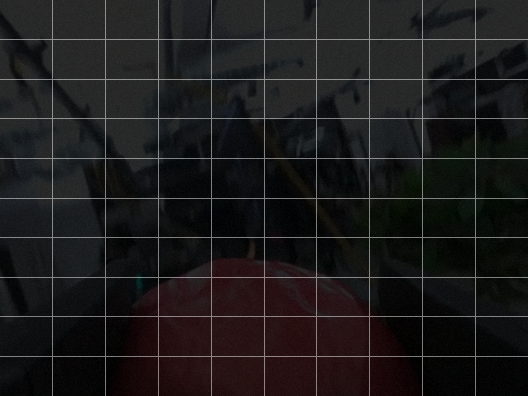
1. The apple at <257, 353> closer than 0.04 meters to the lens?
no
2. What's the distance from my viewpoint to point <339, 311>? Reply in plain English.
The camera's distance to point <339, 311> comes out to 0.09 meters.
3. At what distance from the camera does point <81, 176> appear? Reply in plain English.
From the viewpoint of this photo, point <81, 176> is 4.05 meters away.
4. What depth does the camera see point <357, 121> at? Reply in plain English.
Looking through the camera, point <357, 121> is about 4.68 meters away.
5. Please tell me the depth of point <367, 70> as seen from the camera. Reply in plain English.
From where the picture was taken, point <367, 70> is about 4.76 meters away.
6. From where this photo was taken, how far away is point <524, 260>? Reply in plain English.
Relative to the camera, point <524, 260> sits at a depth of 0.47 meters.
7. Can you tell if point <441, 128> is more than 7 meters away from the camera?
no
